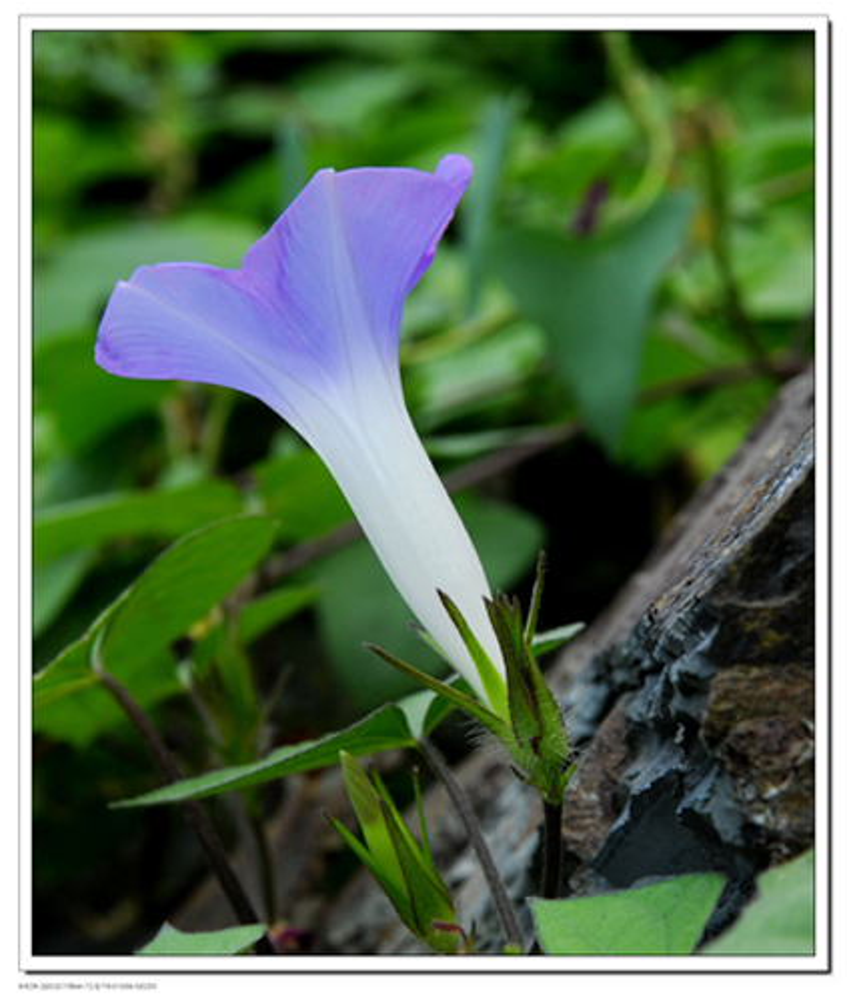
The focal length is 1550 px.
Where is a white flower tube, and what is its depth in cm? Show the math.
Pixel: (329, 365)
Endpoints: (265, 237), (485, 697)
Apparent size = sqrt((485 - 265)^2 + (697 - 237)^2) = 510 px
Real size ≈ 5.1 cm
Distance from the camera = focal length * real size / apparent size = 1550 * 5.1 / 510 = 15.5 cm
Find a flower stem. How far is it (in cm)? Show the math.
Pixel: (189, 807)
Endpoints: (95, 663), (271, 953)
Apparent size = sqrt((271 - 95)^2 + (953 - 663)^2) = 339 px
Real size ≈ 4.1 cm
Distance from the camera = focal length * real size / apparent size = 1550 * 4.1 / 339 = 18.7 cm
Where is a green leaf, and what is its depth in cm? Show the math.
Pixel: (291, 759)
Endpoints: (117, 805), (407, 725)
Apparent size = sqrt((407 - 117)^2 + (805 - 725)^2) = 301 px
Real size ≈ 3.2 cm
Distance from the camera = focal length * real size / apparent size = 1550 * 3.2 / 301 = 16.5 cm
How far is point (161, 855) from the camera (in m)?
0.275
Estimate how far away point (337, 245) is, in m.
0.151
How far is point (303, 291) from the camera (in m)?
0.153
